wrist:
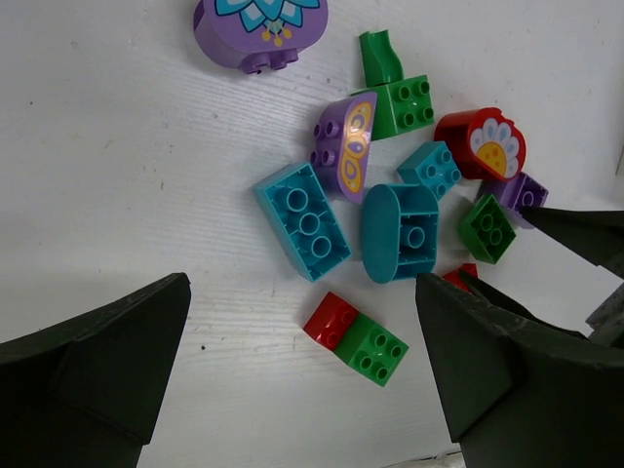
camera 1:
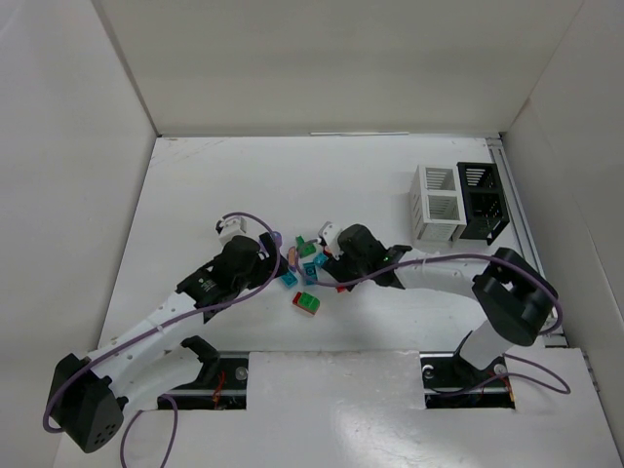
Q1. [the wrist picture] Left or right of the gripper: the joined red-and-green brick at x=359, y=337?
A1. right

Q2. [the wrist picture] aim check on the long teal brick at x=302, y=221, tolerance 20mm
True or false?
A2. False

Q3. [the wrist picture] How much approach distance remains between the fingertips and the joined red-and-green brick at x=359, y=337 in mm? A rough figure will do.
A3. 20

